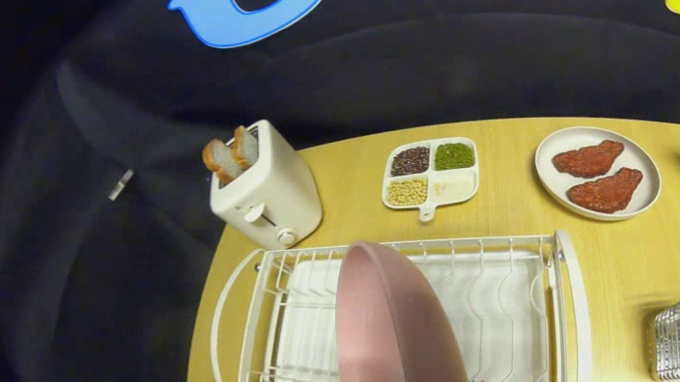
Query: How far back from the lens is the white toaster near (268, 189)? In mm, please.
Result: 438 millimeters.
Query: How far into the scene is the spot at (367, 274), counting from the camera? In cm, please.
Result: 21.1 centimeters.
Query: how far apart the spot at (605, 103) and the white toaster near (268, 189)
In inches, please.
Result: 25.5 inches.
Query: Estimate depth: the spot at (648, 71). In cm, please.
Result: 36.7 centimeters.
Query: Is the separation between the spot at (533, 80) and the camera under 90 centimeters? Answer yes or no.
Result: Yes.
